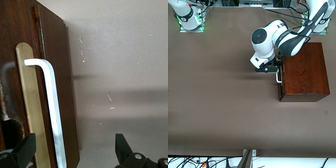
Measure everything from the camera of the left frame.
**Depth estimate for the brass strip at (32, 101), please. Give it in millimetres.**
It's about 170 millimetres away.

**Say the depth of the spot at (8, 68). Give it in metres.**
It's 0.142 metres away.

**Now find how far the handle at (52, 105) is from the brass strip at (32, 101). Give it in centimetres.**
~2.8 centimetres

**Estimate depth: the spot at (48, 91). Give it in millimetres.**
It's 162 millimetres away.

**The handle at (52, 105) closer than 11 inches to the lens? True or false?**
true

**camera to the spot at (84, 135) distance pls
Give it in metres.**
About 0.336 metres from the camera.

